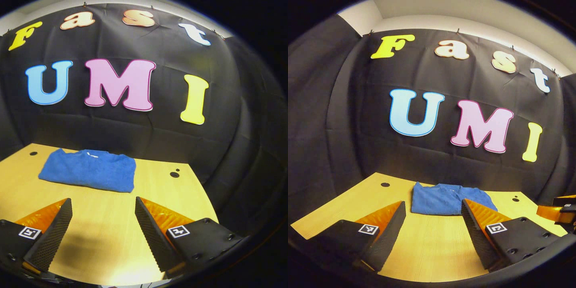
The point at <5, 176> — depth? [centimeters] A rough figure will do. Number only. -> 31
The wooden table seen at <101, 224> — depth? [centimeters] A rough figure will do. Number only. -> 30
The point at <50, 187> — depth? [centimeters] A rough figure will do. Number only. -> 38
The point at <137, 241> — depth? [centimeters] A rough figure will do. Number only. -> 26
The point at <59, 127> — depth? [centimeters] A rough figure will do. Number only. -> 65
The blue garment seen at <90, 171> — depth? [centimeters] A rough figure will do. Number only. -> 55
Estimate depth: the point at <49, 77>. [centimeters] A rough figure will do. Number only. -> 48
